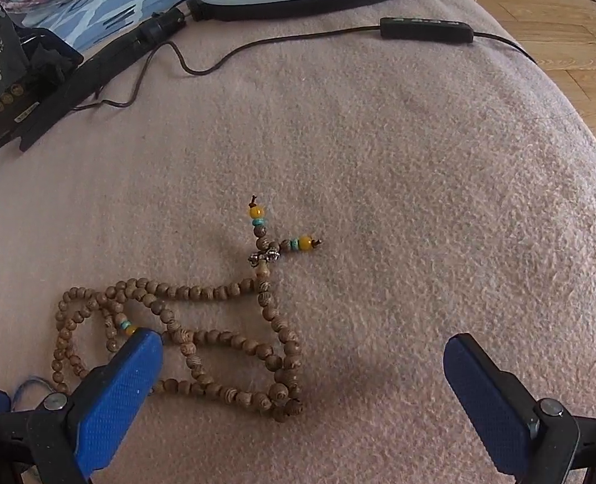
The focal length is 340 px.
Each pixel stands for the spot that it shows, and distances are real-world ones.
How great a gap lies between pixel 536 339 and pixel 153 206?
208mm

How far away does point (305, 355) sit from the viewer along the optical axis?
0.134m

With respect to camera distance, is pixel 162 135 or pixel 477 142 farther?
pixel 162 135

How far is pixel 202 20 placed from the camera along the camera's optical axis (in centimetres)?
27.8

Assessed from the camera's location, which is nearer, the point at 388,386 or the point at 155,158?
the point at 388,386

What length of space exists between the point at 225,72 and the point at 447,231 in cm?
19.2

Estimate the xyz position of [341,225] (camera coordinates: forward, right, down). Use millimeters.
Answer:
(155, 20, -8)

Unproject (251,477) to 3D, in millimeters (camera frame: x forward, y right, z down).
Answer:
(116, -19, 97)

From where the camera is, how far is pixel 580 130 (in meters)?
0.155

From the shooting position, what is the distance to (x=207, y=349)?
142 mm

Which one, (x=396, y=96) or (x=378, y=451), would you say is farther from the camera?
(x=396, y=96)

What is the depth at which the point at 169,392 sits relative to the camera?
13.7cm

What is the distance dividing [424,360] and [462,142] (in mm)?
112

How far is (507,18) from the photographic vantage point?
0.680 m

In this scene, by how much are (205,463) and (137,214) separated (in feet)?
0.460

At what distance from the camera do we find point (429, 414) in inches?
4.47

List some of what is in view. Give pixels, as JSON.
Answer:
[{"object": "necklace", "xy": [186, 339]}]

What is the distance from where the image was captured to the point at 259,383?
13.1cm
